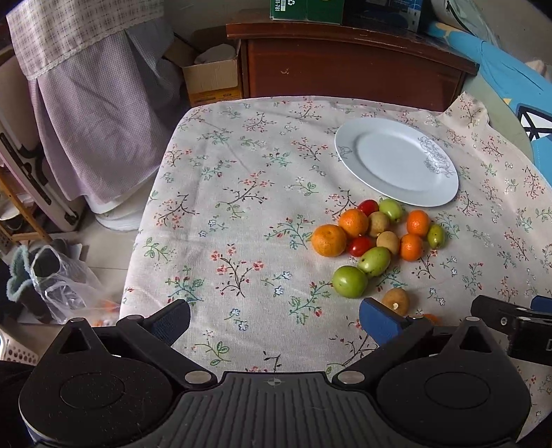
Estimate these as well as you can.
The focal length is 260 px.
1. Can you tell me whether the spot at (104, 227) or the spot at (105, 69) is closer to the camera? Tell me briefly.
The spot at (105, 69), it seems.
2. Please report the distance between the lens and the spot at (219, 318). [cm] Answer in a sentence.
The camera is 22 cm from the spot at (219, 318).
3. For this photo, is the spot at (350, 423) or the spot at (295, 345) closer to the camera? Answer in a sentence.
It looks like the spot at (350, 423) is nearer.
4. What's the distance between the spot at (259, 215) and the spot at (105, 69) in cm? Answer in a sentence.
The distance is about 45 cm.
5. What's the camera depth reading for the spot at (469, 115) in cm? Tell me briefly.
Somewhere near 39 cm.
